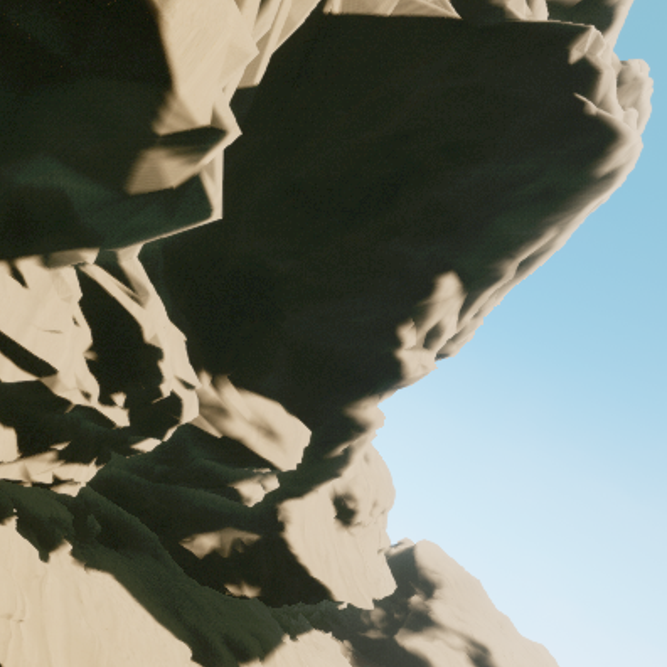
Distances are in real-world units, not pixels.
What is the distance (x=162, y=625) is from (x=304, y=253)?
17937 mm

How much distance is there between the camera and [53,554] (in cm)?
1870

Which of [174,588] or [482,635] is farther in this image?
[482,635]

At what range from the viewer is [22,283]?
10.6 meters

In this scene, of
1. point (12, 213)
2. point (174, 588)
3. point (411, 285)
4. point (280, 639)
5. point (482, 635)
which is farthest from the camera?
point (482, 635)

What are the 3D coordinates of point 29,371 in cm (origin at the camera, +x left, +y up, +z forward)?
(652, -82, 1075)

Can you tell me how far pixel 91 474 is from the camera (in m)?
17.0

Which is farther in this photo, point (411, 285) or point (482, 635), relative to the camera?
point (482, 635)

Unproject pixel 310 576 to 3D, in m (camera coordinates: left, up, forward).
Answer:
(1.30, -12.75, 27.66)

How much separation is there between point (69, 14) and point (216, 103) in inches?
96.6

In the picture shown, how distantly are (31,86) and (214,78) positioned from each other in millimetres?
2236

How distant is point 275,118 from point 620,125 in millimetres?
14188

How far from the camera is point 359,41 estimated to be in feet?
58.0

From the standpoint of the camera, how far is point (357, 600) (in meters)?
28.6

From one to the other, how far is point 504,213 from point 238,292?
40.8 ft

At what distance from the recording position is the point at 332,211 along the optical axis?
21770 millimetres

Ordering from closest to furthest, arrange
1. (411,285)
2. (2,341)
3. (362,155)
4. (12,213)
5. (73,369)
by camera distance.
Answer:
(12,213)
(2,341)
(73,369)
(362,155)
(411,285)

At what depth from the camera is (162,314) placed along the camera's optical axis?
15.1m

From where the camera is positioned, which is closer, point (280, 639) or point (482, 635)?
point (280, 639)

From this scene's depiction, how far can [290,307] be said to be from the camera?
80.0ft

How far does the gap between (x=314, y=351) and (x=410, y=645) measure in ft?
213

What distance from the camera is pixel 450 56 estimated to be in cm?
2028

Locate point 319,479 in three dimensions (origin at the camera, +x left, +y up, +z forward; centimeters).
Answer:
(98, -853, 3113)
